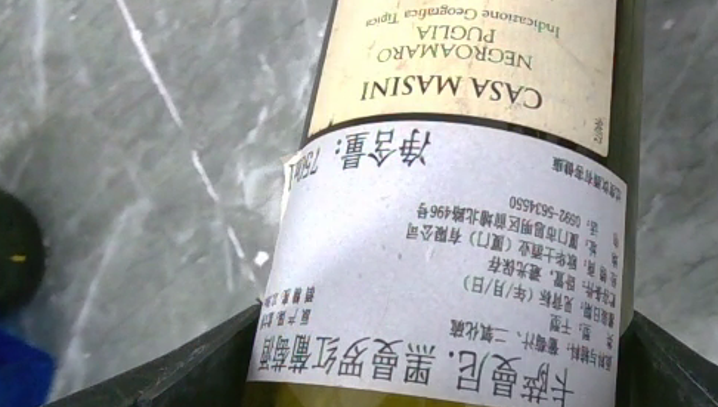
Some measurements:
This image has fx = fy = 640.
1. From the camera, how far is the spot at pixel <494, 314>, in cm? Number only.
9.6
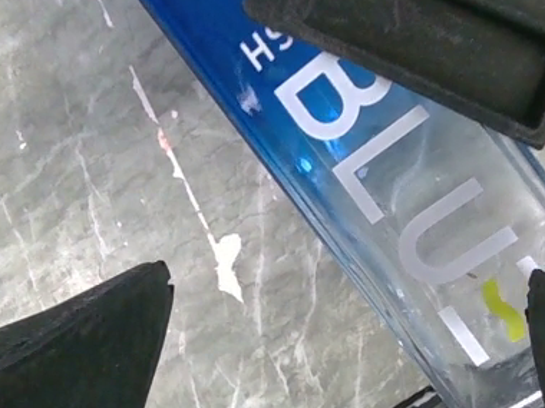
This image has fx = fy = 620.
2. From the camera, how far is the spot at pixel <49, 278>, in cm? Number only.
27.2
